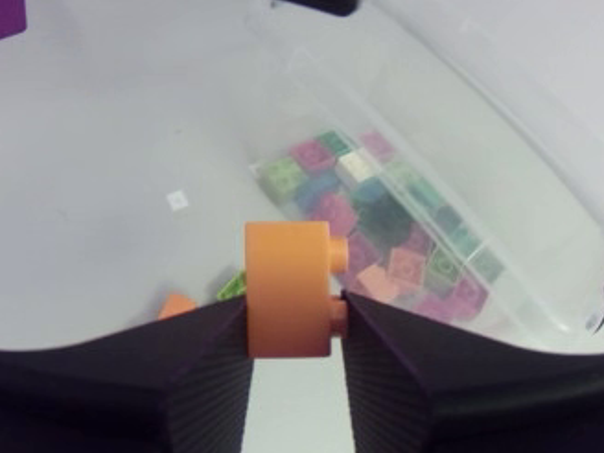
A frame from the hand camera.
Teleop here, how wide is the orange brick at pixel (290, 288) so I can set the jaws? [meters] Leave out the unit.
0.020

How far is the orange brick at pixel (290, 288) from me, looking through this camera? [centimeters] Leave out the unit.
9.2

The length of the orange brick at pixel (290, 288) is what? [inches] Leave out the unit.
1.2

